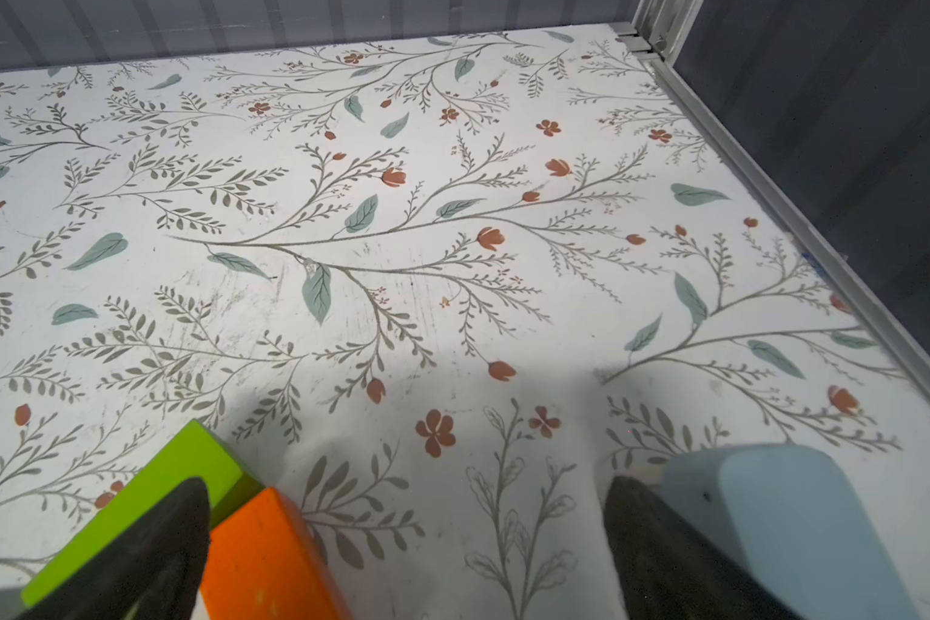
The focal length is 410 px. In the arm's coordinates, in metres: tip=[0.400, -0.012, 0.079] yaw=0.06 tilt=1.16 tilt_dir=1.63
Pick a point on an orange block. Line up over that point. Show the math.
Orange block: pixel (268, 586)
Going straight down, the gripper lands at: (415, 551)
Gap right in the image ~ -0.043 m
Gap up in the image ~ -0.012 m
Image right, in the arm's axes = (cos(yaw), sin(yaw)) = (cos(0.06), sin(0.06)) = (0.998, 0.060)
Image up, in the arm's axes = (-sin(yaw), cos(yaw)) = (-0.060, 0.998)
Move = gap right * image right + gap up * image up = -0.043 * (0.998, 0.060) + (-0.012) * (-0.060, 0.998) = (-0.042, -0.015) m
Goal = tip + move = (0.400, -0.012) + (-0.042, -0.015) = (0.358, -0.027) m
Distance to move = sqrt((-0.042)**2 + (-0.015)**2) = 0.045 m
Lined up to begin with (within 0.02 m)? 0.045 >= 0.02, so no
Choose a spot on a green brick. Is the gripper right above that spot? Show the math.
Green brick: pixel (195, 455)
Going straight down, the gripper lands at: (415, 551)
Gap right in the image ~ -0.076 m
Gap up in the image ~ 0.022 m
Image right, in the arm's axes = (cos(yaw), sin(yaw)) = (cos(0.06), sin(0.06)) = (0.998, 0.060)
Image up, in the arm's axes = (-sin(yaw), cos(yaw)) = (-0.060, 0.998)
Move = gap right * image right + gap up * image up = -0.076 * (0.998, 0.060) + 0.022 * (-0.060, 0.998) = (-0.077, 0.017) m
Goal = tip + move = (0.400, -0.012) + (-0.077, 0.017) = (0.323, 0.005) m
Distance to move = sqrt((-0.077)**2 + 0.017**2) = 0.079 m
Lined up (within 0.02 m)? 0.079 >= 0.02, so no
